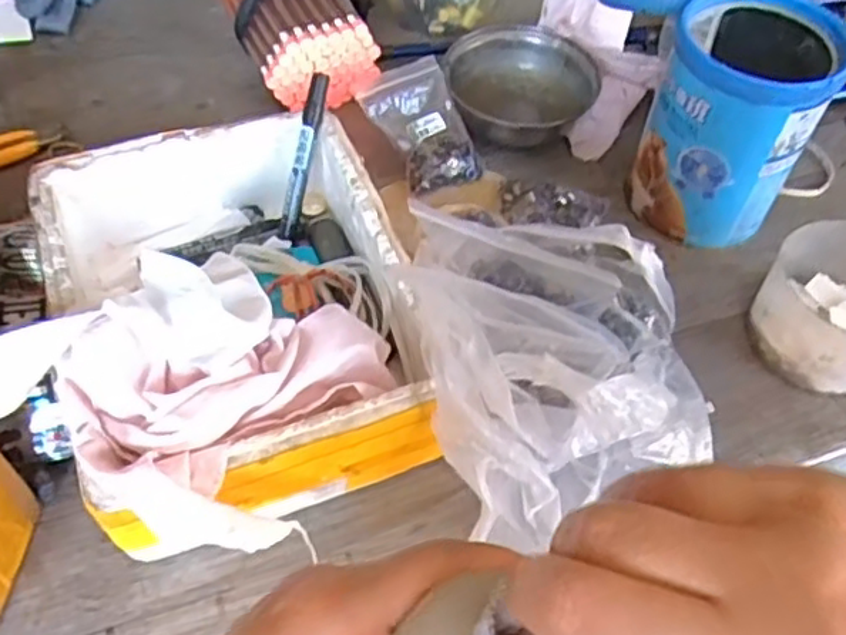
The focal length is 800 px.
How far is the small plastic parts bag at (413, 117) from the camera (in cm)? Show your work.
Edge pixels: (393, 68), (443, 188)
Real size across the line of sight ≈ 11.7 cm
Size in pixels = √((443 - 393)² + (188 - 68)²) = 130 px
Depth = focal length · real size / size in pixels = 800 · 11.7 / 130 = 72.0 cm
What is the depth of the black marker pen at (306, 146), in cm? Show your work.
Edge pixels: (322, 73), (284, 238)
Real size across the line of sight ≈ 13.3 cm
Size in pixels = √((322 - 284)² + (238 - 73)²) = 169 px
Depth = focal length · real size / size in pixels = 800 · 13.3 / 169 = 63.0 cm
